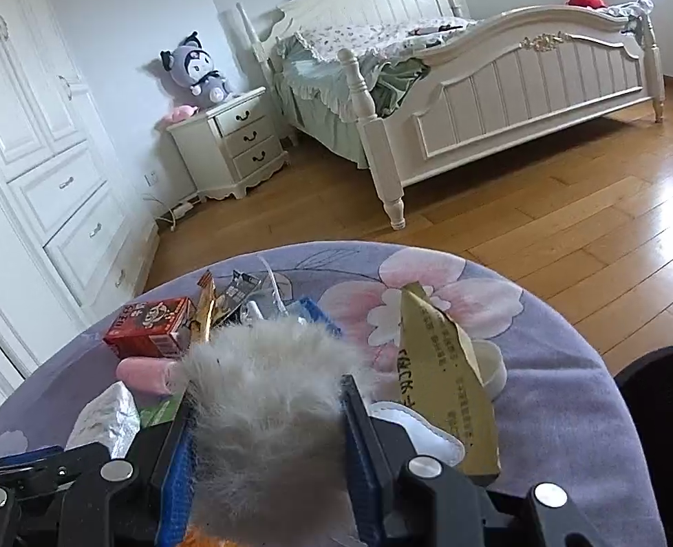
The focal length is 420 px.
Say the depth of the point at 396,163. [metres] 1.551 m
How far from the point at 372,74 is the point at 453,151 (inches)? 17.6 in
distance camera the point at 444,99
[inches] 59.2 in
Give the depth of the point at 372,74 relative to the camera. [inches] 55.5 in
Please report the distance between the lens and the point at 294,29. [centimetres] 298.8 cm
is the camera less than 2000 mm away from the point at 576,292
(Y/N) Y
